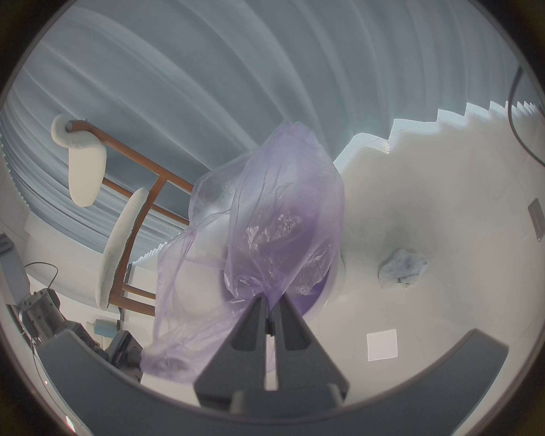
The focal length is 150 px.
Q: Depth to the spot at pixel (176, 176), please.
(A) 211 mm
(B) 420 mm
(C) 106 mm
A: B
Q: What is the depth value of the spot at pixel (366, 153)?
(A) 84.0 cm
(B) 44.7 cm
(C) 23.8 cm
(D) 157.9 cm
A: B
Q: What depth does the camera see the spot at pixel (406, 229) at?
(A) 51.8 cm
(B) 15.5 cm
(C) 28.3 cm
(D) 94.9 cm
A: C
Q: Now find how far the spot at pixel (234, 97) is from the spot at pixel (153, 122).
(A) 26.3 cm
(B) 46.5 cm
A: A
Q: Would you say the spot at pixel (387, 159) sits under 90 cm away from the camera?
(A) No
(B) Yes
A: B
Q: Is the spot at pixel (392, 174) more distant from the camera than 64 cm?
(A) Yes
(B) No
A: B
